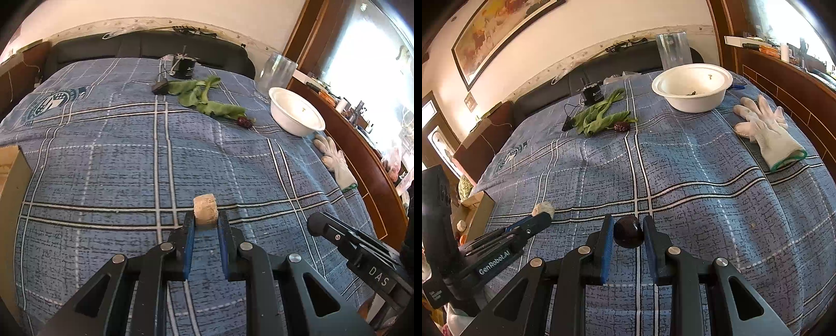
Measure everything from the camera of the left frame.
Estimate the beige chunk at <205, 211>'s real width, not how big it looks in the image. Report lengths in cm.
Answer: approx. 1.8 centimeters
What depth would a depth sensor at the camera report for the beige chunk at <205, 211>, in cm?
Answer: approx. 11.5 centimeters
